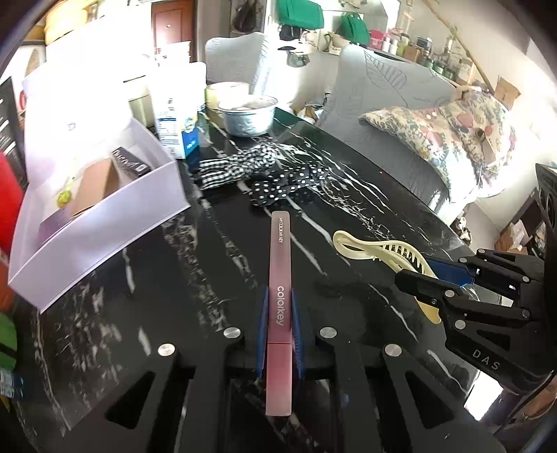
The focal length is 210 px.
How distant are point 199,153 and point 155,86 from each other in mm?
122

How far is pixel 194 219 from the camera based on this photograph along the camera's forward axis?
0.203 m

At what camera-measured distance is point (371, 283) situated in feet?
0.572

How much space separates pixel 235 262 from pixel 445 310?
16.3 cm

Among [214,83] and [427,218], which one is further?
[214,83]

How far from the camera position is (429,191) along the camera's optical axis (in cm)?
36.4

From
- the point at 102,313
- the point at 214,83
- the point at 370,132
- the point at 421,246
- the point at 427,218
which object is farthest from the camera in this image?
the point at 214,83

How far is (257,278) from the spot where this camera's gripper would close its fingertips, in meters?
0.042

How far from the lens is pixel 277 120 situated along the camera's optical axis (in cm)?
37.5

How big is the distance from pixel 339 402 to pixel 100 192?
0.251 m

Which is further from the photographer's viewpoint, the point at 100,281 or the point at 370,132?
the point at 370,132

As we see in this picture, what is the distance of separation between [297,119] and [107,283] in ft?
1.386

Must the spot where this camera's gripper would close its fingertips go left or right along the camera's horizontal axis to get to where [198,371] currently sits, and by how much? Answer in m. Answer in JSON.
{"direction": "left", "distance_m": 0.027}

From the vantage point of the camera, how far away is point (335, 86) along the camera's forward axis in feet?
1.503

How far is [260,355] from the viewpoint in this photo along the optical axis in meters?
0.073

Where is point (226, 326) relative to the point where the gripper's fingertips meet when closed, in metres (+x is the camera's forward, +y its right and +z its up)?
(0.012, -0.037, -0.031)

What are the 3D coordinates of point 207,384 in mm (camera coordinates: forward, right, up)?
(53, -22, -47)

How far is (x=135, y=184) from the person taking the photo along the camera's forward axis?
0.487 feet

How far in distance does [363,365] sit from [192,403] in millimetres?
61

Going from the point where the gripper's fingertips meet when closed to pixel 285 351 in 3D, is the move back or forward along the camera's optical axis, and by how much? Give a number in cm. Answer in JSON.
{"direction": "back", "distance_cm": 3.0}

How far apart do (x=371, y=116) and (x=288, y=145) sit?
0.689 feet

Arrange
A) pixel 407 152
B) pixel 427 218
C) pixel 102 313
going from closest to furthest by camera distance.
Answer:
pixel 102 313 → pixel 427 218 → pixel 407 152

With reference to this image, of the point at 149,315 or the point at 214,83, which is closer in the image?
the point at 149,315

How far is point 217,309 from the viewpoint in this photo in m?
0.150

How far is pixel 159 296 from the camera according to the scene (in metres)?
0.150

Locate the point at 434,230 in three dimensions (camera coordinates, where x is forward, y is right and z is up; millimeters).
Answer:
(226, 206, 7)

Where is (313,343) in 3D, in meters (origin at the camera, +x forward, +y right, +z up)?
(0.077, 0.015, -0.043)
